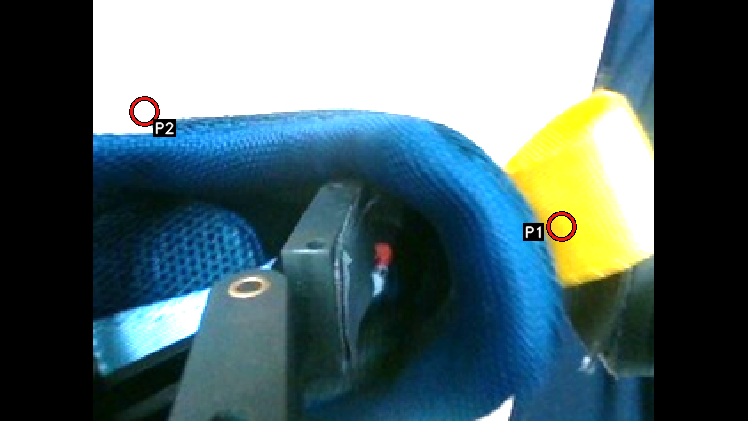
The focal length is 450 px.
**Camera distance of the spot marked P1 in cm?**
8.2

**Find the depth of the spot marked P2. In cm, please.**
16.5

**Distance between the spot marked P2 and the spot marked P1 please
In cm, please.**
14.5

